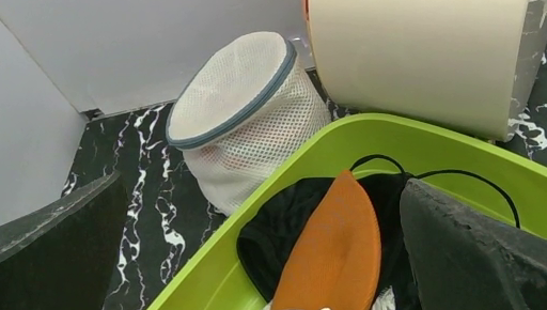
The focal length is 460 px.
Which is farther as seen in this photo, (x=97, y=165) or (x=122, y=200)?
(x=97, y=165)

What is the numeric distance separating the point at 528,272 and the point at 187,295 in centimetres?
33.9

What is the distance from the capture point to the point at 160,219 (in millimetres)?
529

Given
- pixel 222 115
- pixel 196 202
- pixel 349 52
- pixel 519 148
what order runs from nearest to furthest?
pixel 349 52
pixel 222 115
pixel 519 148
pixel 196 202

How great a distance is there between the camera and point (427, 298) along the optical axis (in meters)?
0.126

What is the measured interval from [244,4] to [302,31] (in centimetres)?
8.7

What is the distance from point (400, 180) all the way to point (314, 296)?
11.4 centimetres

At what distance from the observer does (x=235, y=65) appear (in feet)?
1.603

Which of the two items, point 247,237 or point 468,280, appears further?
point 247,237

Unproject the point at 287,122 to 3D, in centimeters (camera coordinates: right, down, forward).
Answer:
(1.3, -3.1, 42.9)

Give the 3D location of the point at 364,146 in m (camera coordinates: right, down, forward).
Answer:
(0.088, -0.008, 0.447)

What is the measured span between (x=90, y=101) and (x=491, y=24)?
0.582 meters

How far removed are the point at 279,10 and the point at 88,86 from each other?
1.016 ft

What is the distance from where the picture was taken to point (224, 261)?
0.402m

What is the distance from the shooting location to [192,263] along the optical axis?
1.258ft

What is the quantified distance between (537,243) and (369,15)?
29.3 centimetres

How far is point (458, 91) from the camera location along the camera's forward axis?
36.1 centimetres

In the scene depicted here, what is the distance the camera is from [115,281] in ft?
1.613

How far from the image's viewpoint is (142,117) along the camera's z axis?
660mm

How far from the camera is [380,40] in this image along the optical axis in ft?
1.191

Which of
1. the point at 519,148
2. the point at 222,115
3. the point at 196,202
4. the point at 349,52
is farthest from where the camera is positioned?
the point at 196,202

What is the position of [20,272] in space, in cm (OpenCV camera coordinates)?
(-4.8, 2.2, 8.7)
